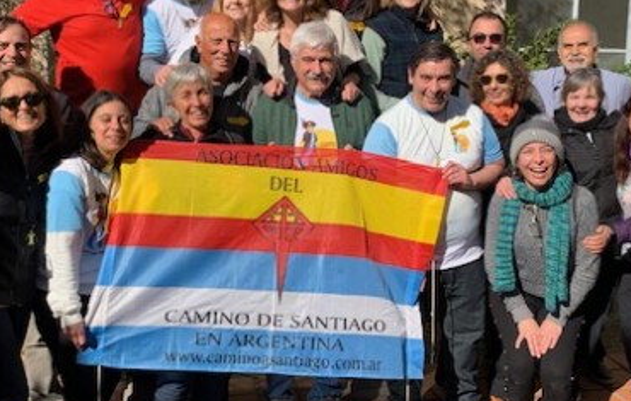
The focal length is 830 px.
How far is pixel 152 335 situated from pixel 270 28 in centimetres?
167

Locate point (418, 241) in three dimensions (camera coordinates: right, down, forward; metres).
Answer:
(0.47, 0.19, 3.78)

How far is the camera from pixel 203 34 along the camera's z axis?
385cm

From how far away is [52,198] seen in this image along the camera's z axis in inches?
125

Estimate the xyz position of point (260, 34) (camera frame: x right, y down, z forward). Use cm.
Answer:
(-29, -86, 428)

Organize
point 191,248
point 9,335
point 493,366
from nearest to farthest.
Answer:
point 9,335, point 191,248, point 493,366

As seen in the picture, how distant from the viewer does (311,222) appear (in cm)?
376

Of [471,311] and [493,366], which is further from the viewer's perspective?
[493,366]

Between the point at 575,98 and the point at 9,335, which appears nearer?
the point at 9,335

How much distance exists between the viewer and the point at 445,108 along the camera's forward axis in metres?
3.82

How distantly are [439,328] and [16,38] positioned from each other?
8.26 feet

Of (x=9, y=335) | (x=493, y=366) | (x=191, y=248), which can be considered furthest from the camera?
(x=493, y=366)

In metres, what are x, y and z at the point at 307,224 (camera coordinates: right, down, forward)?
(-0.03, 0.11, 3.76)

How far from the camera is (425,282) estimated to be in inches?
165

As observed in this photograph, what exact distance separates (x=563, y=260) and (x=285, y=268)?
1.24 meters

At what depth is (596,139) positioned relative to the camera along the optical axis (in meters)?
3.94

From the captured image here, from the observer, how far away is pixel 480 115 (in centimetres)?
387

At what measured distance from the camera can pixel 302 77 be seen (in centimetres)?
381

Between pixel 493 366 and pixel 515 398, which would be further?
pixel 493 366

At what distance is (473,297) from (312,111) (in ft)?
3.79

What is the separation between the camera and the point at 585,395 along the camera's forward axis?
15.0ft

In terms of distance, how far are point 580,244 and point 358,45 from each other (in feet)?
4.93

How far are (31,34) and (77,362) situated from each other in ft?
5.04
